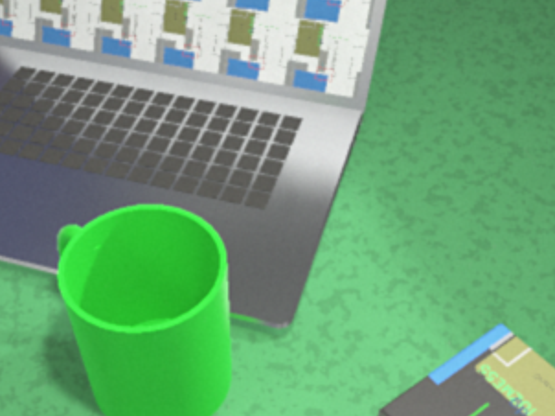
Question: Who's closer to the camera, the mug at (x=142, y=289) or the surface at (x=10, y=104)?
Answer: The mug at (x=142, y=289).

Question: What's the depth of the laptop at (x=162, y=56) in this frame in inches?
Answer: 26.4 inches.

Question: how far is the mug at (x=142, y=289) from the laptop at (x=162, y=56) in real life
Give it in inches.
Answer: 10.8 inches.

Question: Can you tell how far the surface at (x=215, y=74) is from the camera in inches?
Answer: 26.2 inches.

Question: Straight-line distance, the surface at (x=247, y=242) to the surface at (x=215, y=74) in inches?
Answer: 7.7 inches.

